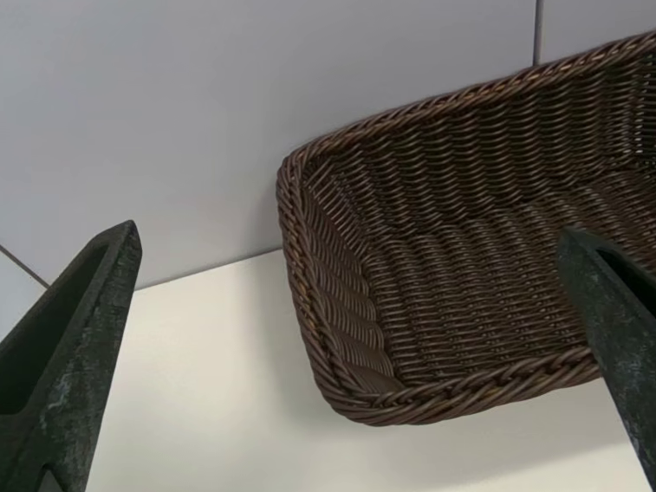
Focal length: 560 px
Query: The point at (558, 412) — depth?
Result: 341 mm
Query: Could you estimate how far the point at (220, 480) is from the camera?
Result: 366 mm
Query: Between the point at (638, 111) and the point at (275, 74), which is further from where the shot was taken?
Result: the point at (638, 111)
Query: How far back from the lens is the point at (291, 22)?
Result: 314 mm
Query: Depth reading at the point at (448, 184)?
Result: 404 mm
Query: How far apart, point to point, are the point at (638, 111) and the point at (220, 480)?
Result: 377 mm
Query: Camera-to-point at (306, 470) range?
Result: 357 mm
